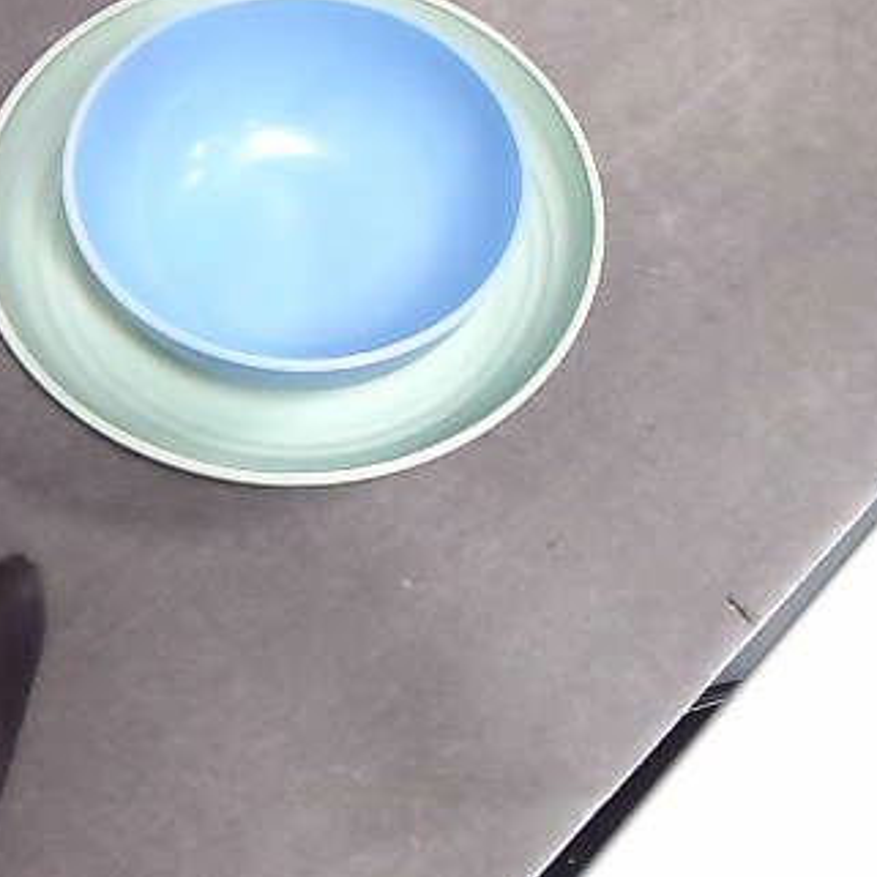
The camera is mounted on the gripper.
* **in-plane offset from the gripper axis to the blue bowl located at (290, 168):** 6.6 centimeters left, then 4.0 centimeters down
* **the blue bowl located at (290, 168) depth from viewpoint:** 42.6 centimeters
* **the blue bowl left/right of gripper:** left
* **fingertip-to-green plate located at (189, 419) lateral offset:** 8.7 centimeters left
